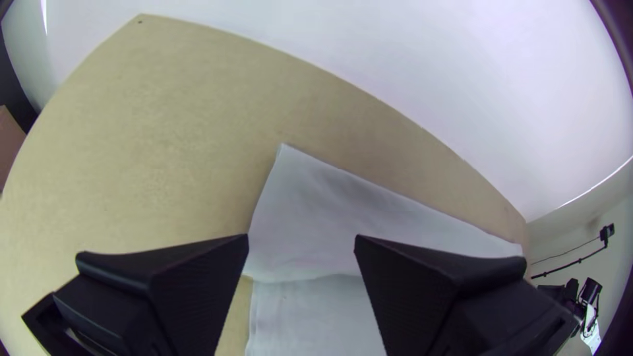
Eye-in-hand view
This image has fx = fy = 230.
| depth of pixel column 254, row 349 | 13 cm |
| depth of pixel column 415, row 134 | 32 cm |
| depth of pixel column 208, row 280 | 7 cm |
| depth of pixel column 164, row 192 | 15 cm |
